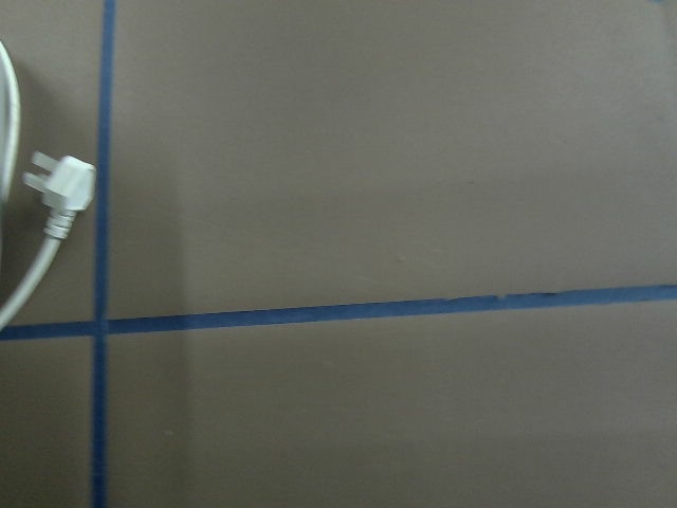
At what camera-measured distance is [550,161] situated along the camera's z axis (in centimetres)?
32.9

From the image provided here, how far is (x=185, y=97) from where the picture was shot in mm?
364

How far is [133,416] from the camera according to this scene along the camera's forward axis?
320mm

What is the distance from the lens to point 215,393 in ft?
1.044

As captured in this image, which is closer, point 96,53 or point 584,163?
point 584,163

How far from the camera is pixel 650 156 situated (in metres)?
0.323

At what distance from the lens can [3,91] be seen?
1.177ft

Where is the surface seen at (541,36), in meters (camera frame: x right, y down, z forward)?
(0.143, -0.156, 0.348)

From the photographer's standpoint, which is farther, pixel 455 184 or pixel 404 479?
pixel 455 184

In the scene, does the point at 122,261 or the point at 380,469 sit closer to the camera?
the point at 380,469

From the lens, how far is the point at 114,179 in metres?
0.355

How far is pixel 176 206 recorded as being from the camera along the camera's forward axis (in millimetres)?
347

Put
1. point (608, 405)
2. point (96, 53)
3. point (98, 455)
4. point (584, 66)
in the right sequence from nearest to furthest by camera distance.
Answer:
point (608, 405), point (98, 455), point (584, 66), point (96, 53)

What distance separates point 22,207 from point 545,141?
373 millimetres

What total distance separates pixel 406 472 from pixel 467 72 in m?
0.270

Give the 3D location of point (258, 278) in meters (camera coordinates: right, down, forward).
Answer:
(-0.054, 0.015, 0.331)

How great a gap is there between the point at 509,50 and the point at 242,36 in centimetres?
19.5

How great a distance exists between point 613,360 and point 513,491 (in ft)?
0.327

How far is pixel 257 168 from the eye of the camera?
347 mm

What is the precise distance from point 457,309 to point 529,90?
6.35 inches

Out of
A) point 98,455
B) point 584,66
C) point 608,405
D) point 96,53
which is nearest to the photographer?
point 608,405

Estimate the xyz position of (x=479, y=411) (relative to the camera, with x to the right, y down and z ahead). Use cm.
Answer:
(8.6, 9.4, 30.1)

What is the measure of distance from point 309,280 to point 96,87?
0.732 feet
